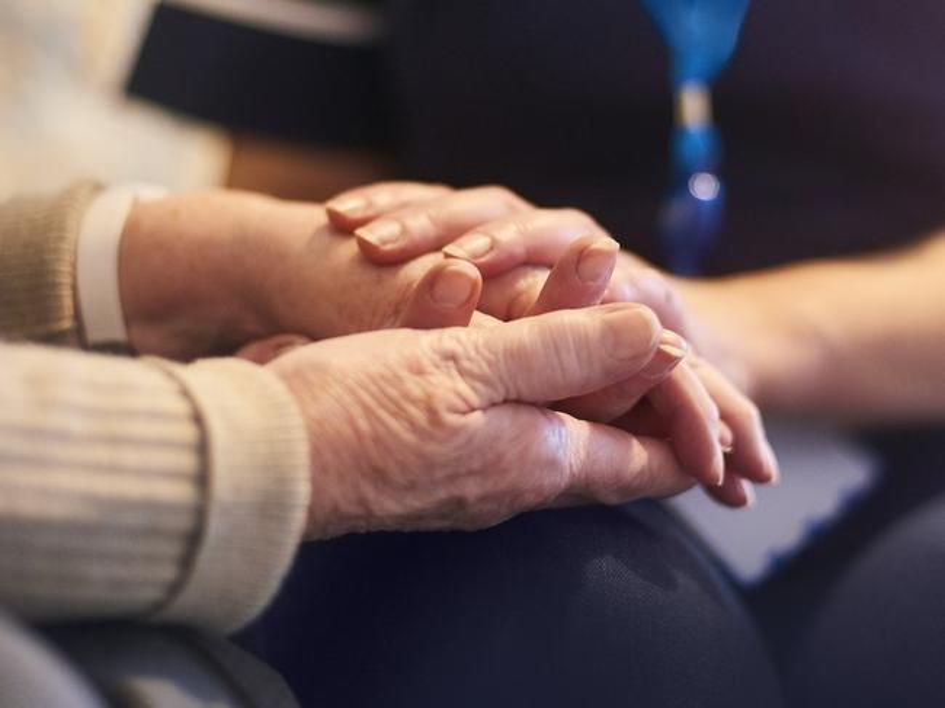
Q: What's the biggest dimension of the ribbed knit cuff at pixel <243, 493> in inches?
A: 3.2
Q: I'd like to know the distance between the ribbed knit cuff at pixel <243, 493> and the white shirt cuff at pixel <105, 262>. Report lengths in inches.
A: 7.7
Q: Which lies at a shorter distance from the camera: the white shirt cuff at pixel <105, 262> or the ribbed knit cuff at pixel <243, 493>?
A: ribbed knit cuff
